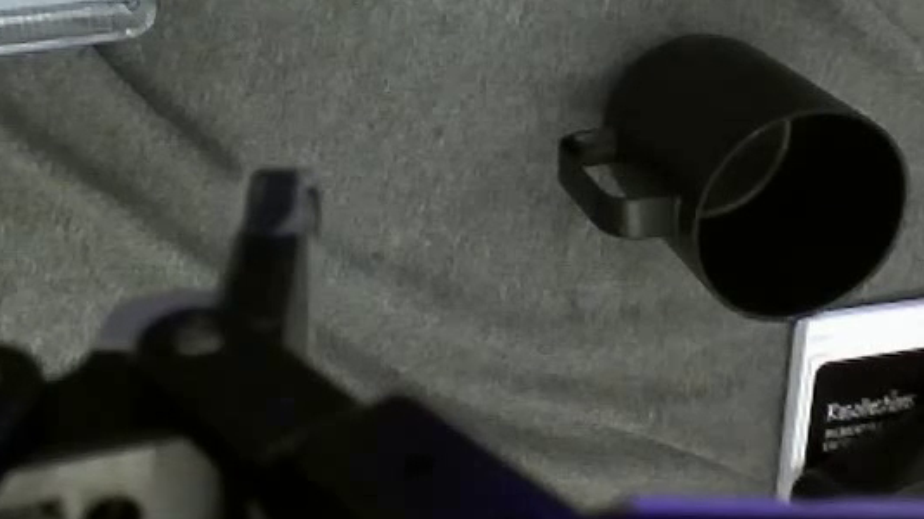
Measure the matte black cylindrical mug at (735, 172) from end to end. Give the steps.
True span ≈ 12.3 cm
Opposite edges: (609, 96), (880, 260)
Apparent span = √((880 − 609)² + (260 − 96)²) = 317 px
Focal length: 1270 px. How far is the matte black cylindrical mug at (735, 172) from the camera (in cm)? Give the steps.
Depth = focal length × true span ÷ apparent span = 1270 × 12.3 ÷ 317 = 49.3 cm
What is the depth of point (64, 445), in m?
0.108
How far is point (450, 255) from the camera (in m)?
0.543
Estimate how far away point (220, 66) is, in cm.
49.2
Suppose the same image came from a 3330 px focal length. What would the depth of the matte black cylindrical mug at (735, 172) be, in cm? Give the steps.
Depth = focal length × true span ÷ apparent span = 3330 × 12.3 ÷ 317 = 129.2 cm
